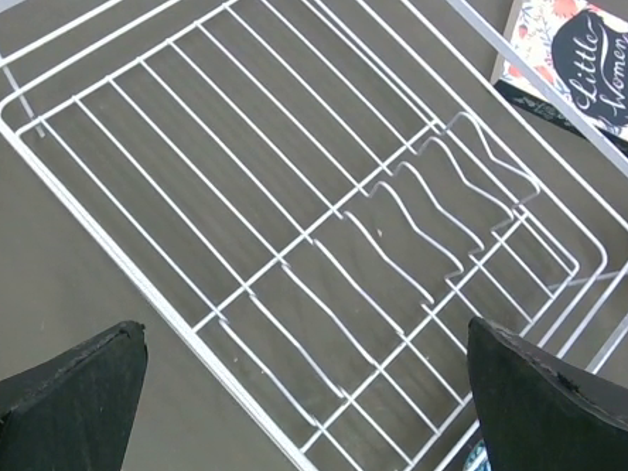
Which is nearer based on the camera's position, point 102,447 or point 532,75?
point 102,447

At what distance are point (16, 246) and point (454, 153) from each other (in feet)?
1.196

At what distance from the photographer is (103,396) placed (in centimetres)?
11.7

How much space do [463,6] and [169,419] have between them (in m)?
0.365

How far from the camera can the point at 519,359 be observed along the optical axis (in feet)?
0.363

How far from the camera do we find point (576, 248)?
0.497 metres

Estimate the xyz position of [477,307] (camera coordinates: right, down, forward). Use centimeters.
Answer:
(13.3, 5.9, 45.1)

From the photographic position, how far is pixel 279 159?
0.456 meters

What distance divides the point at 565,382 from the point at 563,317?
40.9 centimetres

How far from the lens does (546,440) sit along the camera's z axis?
9.7cm

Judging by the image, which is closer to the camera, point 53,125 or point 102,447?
point 102,447

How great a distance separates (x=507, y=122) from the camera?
0.528 metres

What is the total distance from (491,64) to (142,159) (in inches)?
13.56

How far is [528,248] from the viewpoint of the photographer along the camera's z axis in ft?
1.588

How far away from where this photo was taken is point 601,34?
0.558 m

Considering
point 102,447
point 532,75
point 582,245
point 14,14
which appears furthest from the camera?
point 582,245

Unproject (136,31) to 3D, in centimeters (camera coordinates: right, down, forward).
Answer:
(-15.0, -17.1, 46.7)

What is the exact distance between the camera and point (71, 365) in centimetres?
10.5

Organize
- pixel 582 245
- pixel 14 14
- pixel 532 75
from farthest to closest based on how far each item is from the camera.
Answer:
pixel 582 245 > pixel 14 14 > pixel 532 75

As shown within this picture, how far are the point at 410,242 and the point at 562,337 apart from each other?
0.494 ft

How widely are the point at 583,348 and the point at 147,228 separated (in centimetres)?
36.9

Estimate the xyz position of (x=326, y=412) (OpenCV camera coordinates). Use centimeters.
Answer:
(0.9, 12.8, 39.3)
